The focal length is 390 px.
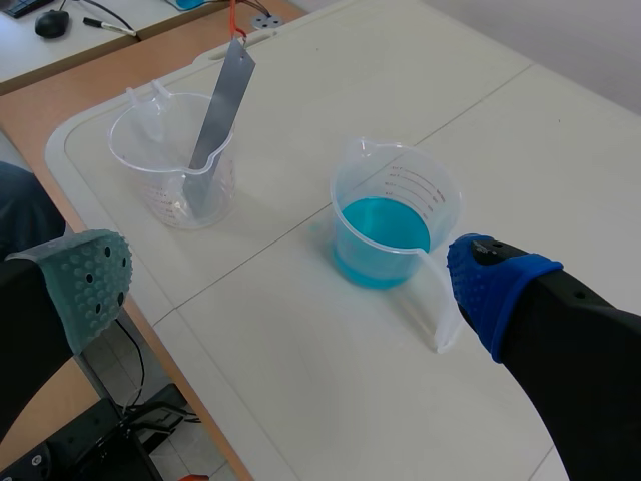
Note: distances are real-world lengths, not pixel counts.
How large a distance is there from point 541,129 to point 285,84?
0.30 metres

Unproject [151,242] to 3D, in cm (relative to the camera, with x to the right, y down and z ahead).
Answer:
(-15.4, 0.3, 34.3)

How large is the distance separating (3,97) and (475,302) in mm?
985

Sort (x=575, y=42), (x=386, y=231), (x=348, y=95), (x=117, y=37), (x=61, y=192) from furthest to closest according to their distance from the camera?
(x=117, y=37) → (x=575, y=42) → (x=348, y=95) → (x=61, y=192) → (x=386, y=231)

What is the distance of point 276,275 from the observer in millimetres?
330

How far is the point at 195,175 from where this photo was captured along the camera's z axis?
28.2 centimetres

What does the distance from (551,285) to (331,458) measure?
0.23 metres

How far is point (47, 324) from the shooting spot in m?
0.08

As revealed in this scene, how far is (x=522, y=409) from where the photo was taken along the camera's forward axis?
28.0 cm

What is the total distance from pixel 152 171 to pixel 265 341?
0.15 metres

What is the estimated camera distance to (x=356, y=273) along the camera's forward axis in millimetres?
308

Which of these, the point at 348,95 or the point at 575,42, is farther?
the point at 575,42

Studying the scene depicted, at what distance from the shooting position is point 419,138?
42.2 centimetres

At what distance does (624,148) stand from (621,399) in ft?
1.56

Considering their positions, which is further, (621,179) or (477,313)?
(621,179)

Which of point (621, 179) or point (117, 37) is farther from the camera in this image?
point (117, 37)

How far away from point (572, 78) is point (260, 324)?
62.4 cm

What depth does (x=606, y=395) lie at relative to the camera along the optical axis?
64 mm

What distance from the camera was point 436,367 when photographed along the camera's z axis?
293 mm

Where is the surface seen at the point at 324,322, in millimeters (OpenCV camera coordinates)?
(-2, 66, 309)

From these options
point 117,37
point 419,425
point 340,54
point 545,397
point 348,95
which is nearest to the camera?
point 545,397

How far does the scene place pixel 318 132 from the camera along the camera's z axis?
0.42m

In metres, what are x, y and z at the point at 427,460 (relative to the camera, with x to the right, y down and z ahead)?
(0.067, 0.149, 0.260)
